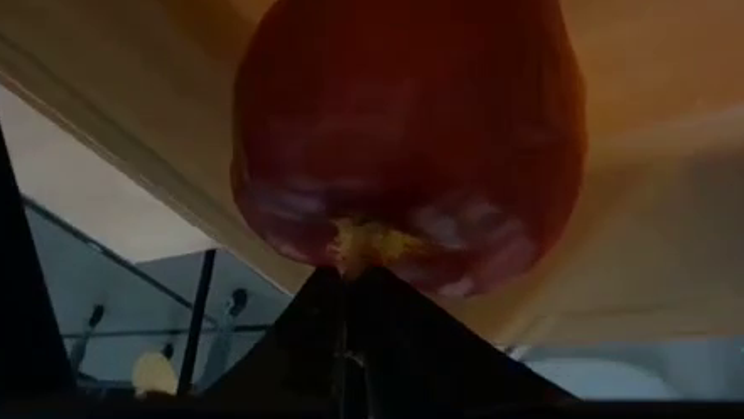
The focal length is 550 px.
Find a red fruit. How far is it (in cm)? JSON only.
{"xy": [412, 141], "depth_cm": 9.0}
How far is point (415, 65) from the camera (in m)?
0.090
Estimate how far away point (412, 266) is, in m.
0.105
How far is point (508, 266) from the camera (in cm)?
10.7
